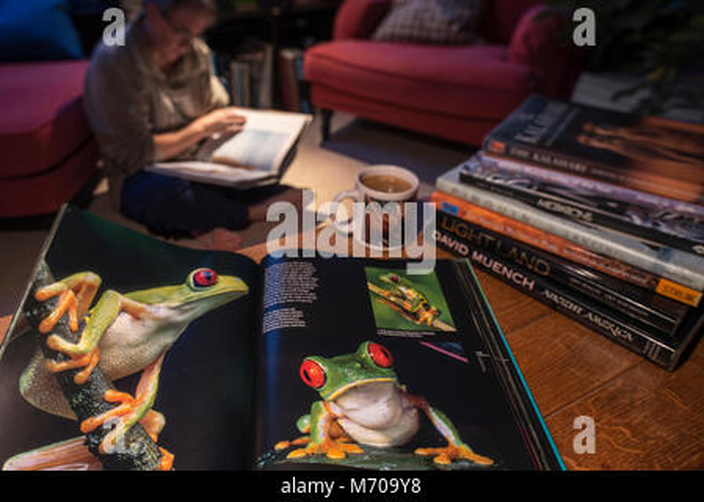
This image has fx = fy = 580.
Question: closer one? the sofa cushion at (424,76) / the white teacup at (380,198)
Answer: The white teacup.

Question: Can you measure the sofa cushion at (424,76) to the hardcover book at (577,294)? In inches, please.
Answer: approx 42.1 inches

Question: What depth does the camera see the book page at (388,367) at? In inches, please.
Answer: Roughly 21.8 inches from the viewpoint.

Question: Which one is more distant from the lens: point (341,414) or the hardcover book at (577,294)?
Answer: The hardcover book at (577,294).

